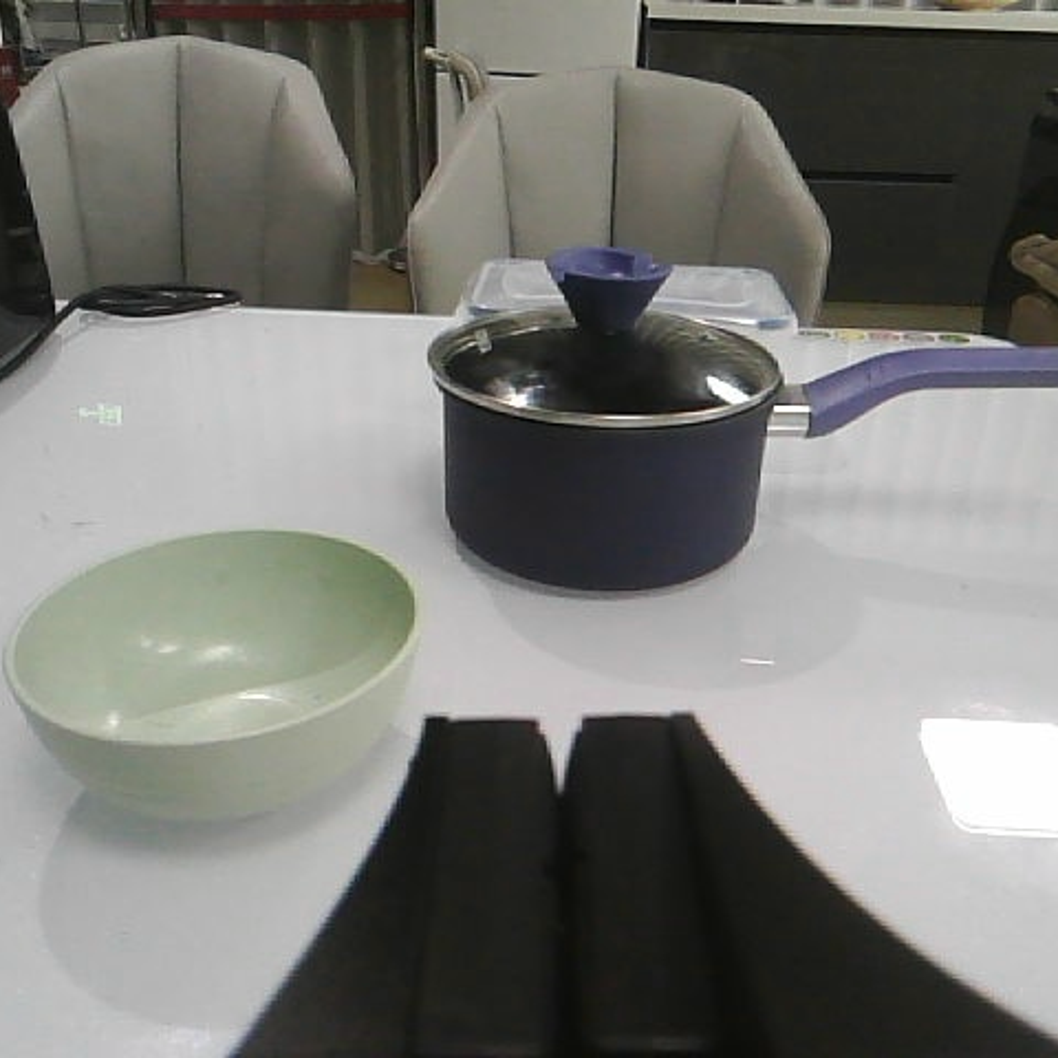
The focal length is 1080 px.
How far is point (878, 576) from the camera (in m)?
0.532
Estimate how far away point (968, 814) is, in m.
0.380
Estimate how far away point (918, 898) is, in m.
0.344
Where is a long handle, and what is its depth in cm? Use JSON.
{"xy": [843, 395], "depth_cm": 52.7}
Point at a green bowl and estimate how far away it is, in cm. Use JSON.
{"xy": [206, 677], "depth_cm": 43.7}
